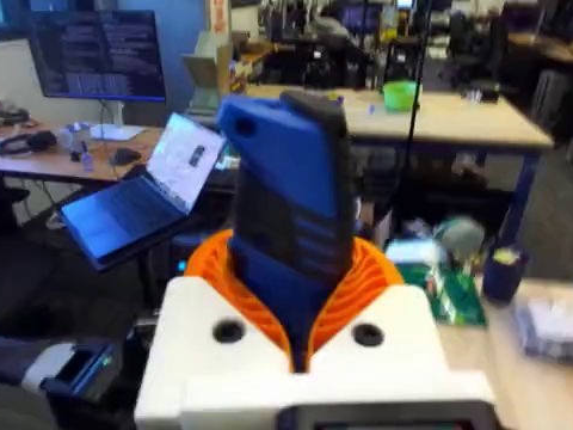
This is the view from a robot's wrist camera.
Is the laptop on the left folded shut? No, the laptop is open.
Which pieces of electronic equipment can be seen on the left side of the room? A monitor, an open laptop and headphones
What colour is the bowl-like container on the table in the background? Bright green
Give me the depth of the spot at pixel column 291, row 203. 0.16 m
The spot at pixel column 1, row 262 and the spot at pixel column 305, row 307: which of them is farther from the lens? the spot at pixel column 1, row 262
